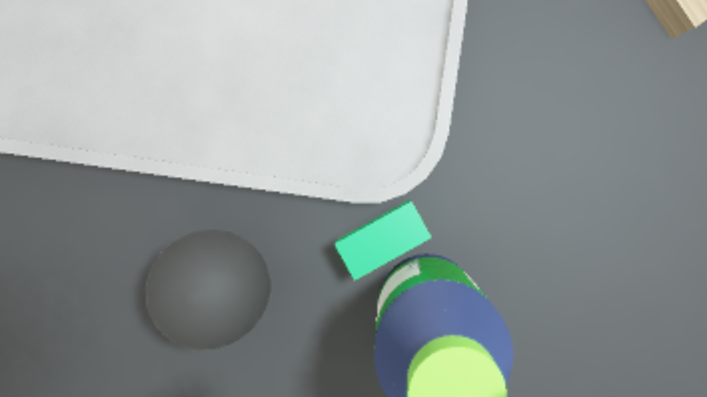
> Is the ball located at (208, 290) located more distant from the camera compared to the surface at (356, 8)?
No
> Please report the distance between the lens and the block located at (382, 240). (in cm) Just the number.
28.5
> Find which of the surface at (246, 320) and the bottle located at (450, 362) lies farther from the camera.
surface at (246, 320)
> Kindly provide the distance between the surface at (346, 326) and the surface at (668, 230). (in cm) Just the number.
18.3
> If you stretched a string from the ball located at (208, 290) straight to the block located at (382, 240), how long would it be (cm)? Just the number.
8.2
